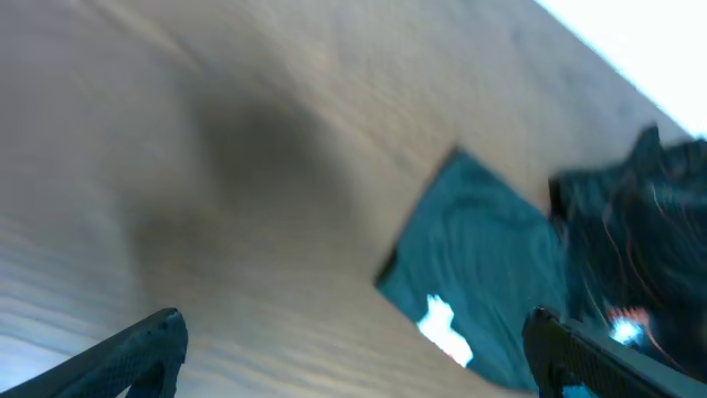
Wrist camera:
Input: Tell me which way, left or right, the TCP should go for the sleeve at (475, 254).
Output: Measured against the claw, the sleeve at (475, 254) lies right.
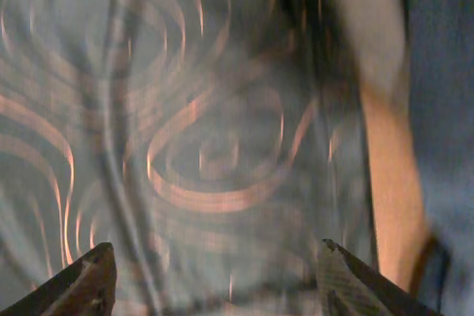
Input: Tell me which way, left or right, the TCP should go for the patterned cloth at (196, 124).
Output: Measured against the claw, the patterned cloth at (196, 124) lies left.
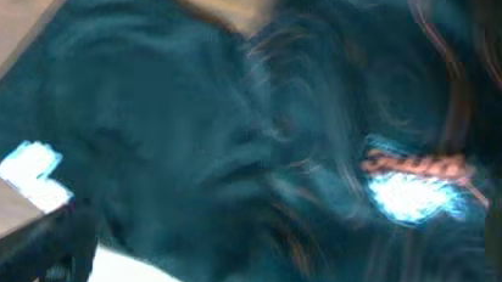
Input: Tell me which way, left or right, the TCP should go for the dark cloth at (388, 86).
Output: Measured against the claw, the dark cloth at (388, 86) lies right.
